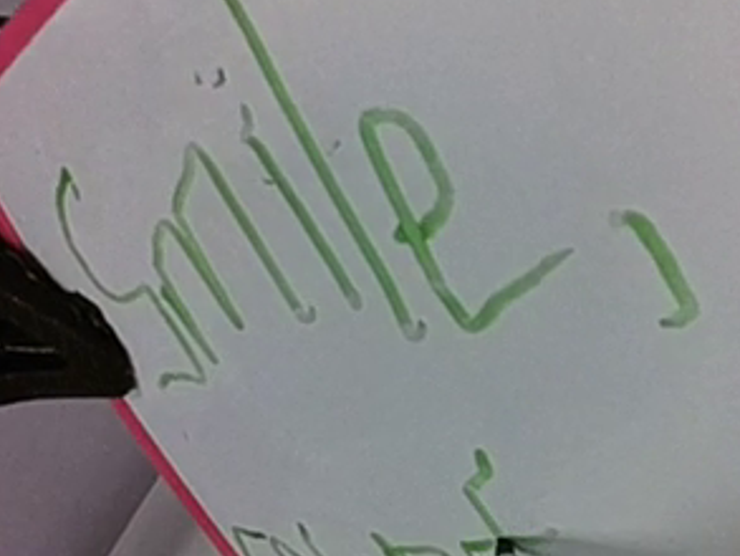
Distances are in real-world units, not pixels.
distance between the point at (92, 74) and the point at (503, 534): 10.5 cm
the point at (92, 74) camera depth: 14.1 cm
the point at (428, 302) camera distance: 12.3 cm
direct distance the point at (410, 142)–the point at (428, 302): 2.4 cm
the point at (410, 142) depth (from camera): 11.0 cm
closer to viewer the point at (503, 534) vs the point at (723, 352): the point at (723, 352)
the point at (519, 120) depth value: 9.8 cm
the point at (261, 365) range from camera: 15.8 cm
